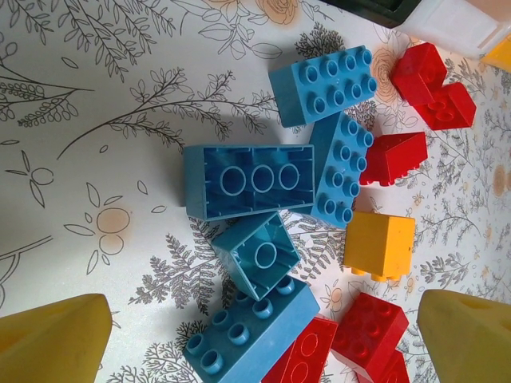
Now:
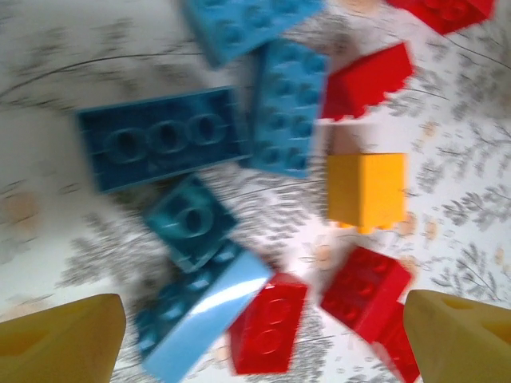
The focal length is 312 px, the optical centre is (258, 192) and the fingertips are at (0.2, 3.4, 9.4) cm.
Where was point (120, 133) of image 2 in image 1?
[228, 169]
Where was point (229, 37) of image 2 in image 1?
[316, 106]
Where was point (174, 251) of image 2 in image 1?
[246, 280]
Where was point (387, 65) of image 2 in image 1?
[412, 149]
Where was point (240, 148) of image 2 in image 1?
[311, 197]
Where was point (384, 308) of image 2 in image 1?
[387, 350]
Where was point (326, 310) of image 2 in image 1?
[333, 349]
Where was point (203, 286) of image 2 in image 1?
[269, 314]
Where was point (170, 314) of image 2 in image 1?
[239, 339]
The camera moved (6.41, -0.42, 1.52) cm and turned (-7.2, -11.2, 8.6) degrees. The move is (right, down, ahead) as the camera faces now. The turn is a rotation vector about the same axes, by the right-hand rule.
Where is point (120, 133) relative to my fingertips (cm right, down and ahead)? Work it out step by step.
Match in image 1: (228, 169)
Lens distortion: small
With the camera's turn undone = (228, 169) rotated by (7.2, 11.2, -8.6) degrees = (283, 129)
Shift in x = 283 - 120 = 163 px
Pixels from centre = 283 - 258 = 25 px
Depth = (focal length * move right - pixels from centre * move ahead) / shift = (312 * 6.41 - 25 * 1.52) / 163 = (1999.92 - 38) / 163 = 1961.92 / 163 = 12.0 cm
Right of the camera = (x - centre x) * depth / focal length = (120 - 258) * 12.0 / 312 = -5.3 cm
Down from the camera = (y - centre y) * depth / focal length = (133 - 192) * 12.0 / 312 = -2.3 cm
From the fingertips = (right, down, depth) - fingertips = (-5.3, -2.3, 12.0) - (0.2, 3.4, 9.4) = (-5.5, -5.7, 2.6) cm
Between the fingers? no
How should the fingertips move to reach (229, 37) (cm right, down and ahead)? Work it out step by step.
Match in image 1: (316, 106)
Lens distortion: small
With the camera's turn undone = (316, 106) rotated by (7.2, 11.2, -8.6) degrees = (368, 42)
Shift in x = 368 - 229 = 139 px
Pixels from centre = 368 - 258 = 110 px
Depth = (focal length * move right - pixels from centre * move ahead) / shift = (312 * 6.41 - 110 * 1.52) / 139 = (1999.92 - 167.2) / 139 = 1832.72 / 139 = 13.2 cm
Right of the camera = (x - centre x) * depth / focal length = (229 - 258) * 13.2 / 312 = -1.2 cm
Down from the camera = (y - centre y) * depth / focal length = (37 - 192) * 13.2 / 312 = -6.6 cm
From the fingertips = (right, down, depth) - fingertips = (-1.2, -6.6, 13.2) - (0.2, 3.4, 9.4) = (-1.4, -10.0, 3.8) cm
Between the fingers? no
